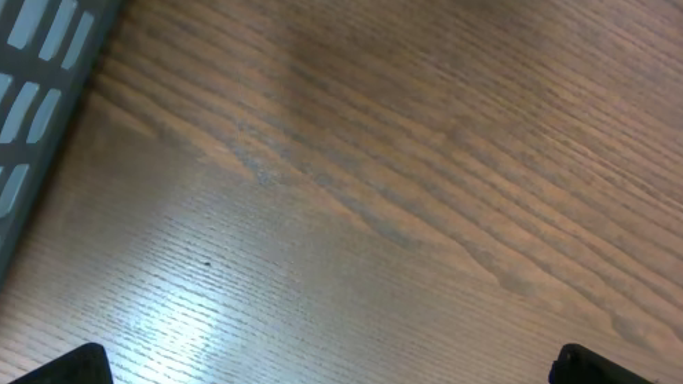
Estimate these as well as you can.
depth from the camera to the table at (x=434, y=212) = 269 mm
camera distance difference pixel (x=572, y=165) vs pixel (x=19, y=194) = 74 mm
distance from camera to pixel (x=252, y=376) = 262 mm
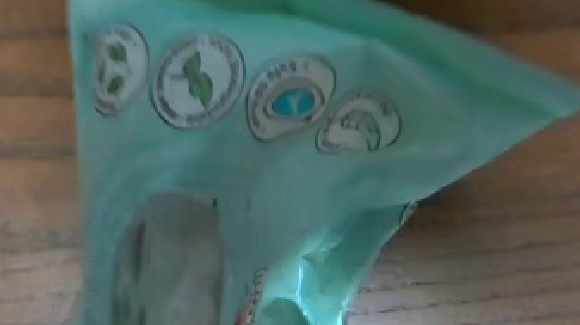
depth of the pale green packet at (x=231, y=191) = 86 mm
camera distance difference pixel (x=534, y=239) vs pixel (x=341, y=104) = 30 mm
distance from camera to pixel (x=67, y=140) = 114 mm
